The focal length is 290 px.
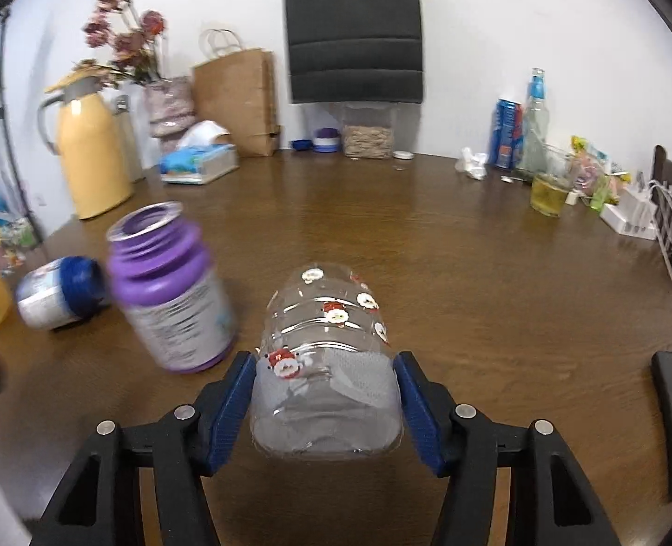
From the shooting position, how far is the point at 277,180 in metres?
0.46

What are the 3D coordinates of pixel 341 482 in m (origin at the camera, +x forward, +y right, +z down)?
(0.115, 0.004, 0.104)

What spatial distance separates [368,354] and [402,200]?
318 mm

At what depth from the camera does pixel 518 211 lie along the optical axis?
369 millimetres

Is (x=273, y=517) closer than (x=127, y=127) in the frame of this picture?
Yes

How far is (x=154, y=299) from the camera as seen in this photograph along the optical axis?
124mm

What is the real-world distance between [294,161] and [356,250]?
35.2 cm

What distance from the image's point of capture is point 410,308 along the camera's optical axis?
0.21 metres

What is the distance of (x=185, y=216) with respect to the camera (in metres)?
0.36

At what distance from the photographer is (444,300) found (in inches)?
8.70

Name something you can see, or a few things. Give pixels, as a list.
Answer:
- clear cup (329, 338)

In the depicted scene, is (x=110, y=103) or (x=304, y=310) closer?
(x=304, y=310)

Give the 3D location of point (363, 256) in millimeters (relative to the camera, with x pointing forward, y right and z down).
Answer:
(271, 26, -16)

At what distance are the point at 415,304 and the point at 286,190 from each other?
0.931 feet

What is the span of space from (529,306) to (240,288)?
0.834ft

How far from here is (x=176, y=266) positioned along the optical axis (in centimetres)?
13.0

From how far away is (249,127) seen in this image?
1.862 feet
